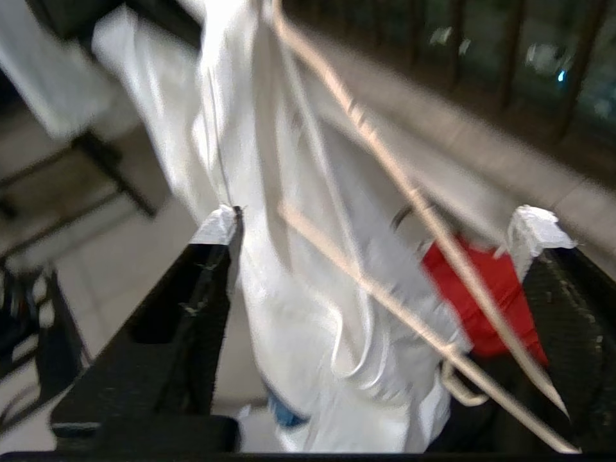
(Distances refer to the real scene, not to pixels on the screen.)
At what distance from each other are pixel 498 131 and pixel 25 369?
2.861ft

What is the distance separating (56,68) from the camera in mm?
829

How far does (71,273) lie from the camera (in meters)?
1.390

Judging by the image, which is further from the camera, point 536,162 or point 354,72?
point 354,72

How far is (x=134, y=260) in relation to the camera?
4.410ft

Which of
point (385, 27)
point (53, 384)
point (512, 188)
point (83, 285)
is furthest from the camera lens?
point (83, 285)

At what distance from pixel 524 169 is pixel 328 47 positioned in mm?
693

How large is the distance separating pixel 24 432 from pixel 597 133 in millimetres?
916

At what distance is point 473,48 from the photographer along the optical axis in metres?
0.794

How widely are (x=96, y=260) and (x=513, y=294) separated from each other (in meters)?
1.284

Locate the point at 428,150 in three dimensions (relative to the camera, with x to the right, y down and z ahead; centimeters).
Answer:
(27.3, -18.2, 91.9)

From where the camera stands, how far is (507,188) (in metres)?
0.752

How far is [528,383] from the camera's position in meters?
0.484

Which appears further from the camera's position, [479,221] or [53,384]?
[479,221]

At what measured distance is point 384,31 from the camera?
0.998 metres

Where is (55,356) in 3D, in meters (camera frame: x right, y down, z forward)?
(-0.311, 0.156, 0.538)

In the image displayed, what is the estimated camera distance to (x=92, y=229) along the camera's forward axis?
1.478 metres

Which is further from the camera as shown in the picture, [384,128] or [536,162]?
[384,128]

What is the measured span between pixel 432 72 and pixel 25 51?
793 mm

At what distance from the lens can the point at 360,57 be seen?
3.597ft

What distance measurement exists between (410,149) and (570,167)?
1.191 ft

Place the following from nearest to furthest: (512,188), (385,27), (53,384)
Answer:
(53,384), (512,188), (385,27)

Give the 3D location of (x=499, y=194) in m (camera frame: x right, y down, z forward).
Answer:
(0.385, -0.073, 0.803)
